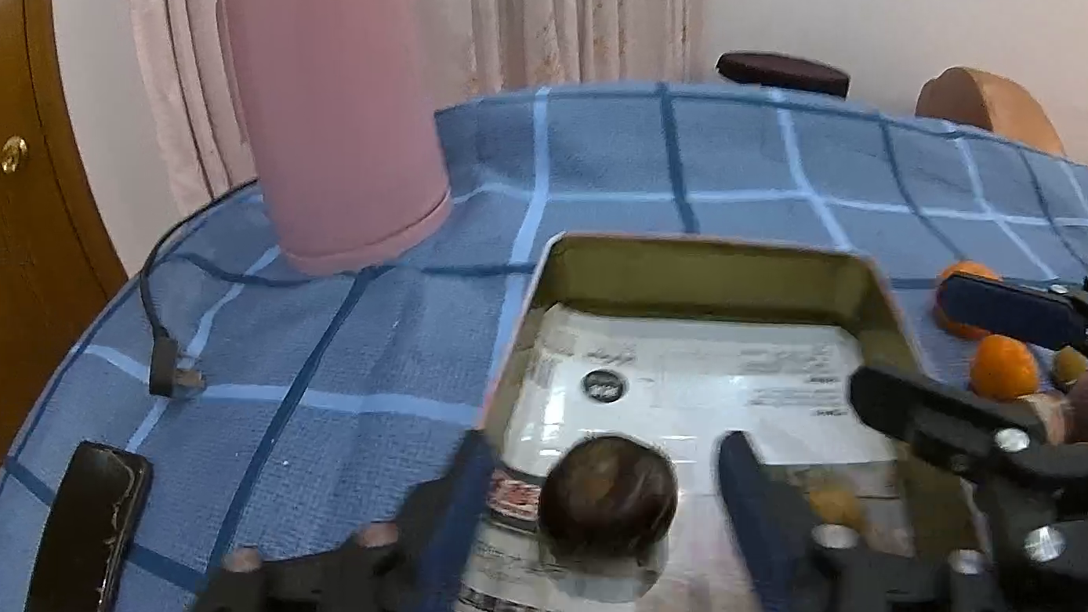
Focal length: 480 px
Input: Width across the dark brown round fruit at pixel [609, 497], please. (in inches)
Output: 1.6 in
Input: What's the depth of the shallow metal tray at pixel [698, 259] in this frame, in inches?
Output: 8.4 in
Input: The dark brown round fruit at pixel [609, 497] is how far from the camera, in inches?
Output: 5.2 in
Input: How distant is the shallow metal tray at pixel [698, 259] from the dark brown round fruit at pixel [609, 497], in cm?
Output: 12.1 cm
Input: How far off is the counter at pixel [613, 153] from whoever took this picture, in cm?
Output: 36.4 cm
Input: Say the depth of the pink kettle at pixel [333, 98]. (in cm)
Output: 22.4 cm
